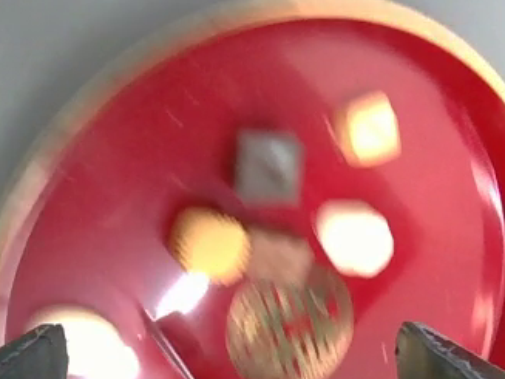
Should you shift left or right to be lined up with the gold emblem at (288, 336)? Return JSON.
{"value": "right"}
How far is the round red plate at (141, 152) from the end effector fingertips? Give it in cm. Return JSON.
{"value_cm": 12.5}
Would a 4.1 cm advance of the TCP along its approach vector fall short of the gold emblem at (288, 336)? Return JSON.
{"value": true}
